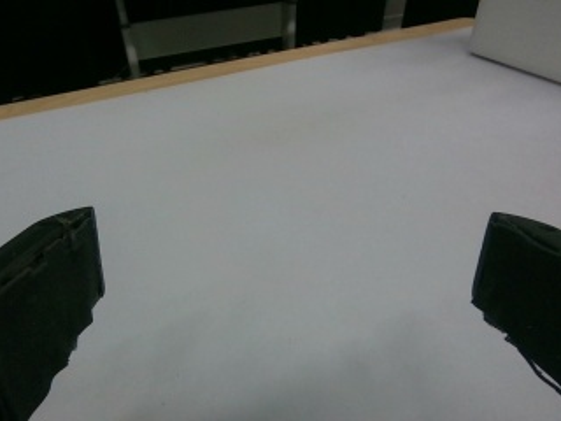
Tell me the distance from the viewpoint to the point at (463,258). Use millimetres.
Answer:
214 mm
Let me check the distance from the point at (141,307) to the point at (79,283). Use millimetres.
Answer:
115 mm
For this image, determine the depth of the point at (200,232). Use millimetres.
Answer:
226 mm
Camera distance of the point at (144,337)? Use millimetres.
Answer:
171 mm
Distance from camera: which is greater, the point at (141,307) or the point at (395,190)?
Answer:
the point at (395,190)
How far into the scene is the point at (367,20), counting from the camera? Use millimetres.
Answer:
2493 mm
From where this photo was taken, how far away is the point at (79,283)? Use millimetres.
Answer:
76 mm
